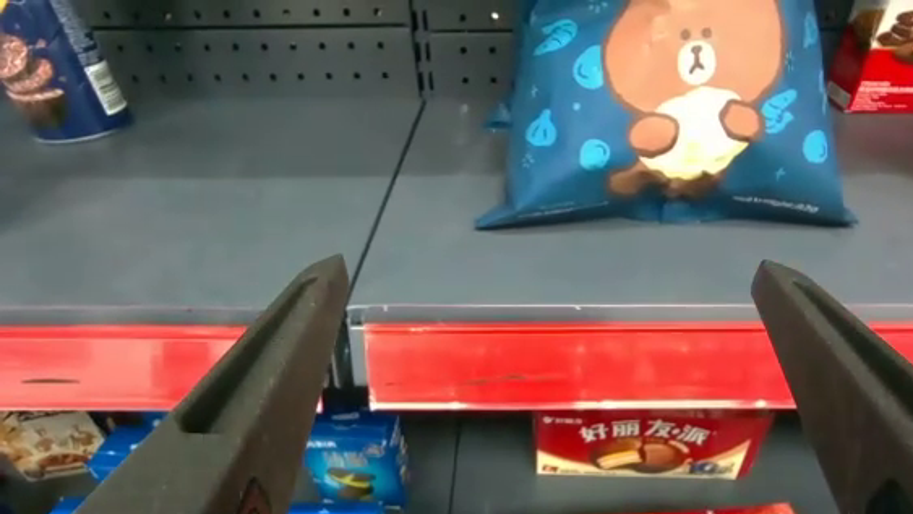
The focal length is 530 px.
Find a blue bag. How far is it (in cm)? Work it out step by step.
Location: (672, 132)
Edge pixels: (513, 114), (828, 111)
Apparent span = sqrt((828 - 513)**2 + (114 - 111)**2) = 315 px
Physical span ~ 16.2 cm
Depth = focal length * physical span / apparent span = 530 * 16.2 / 315 = 27.3 cm
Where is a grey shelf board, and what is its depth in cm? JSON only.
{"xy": [506, 496], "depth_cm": 62.2}
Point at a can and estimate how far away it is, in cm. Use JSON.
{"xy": [55, 73], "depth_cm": 36.6}
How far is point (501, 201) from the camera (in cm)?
32.5
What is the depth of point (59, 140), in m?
0.390
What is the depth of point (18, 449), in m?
0.598
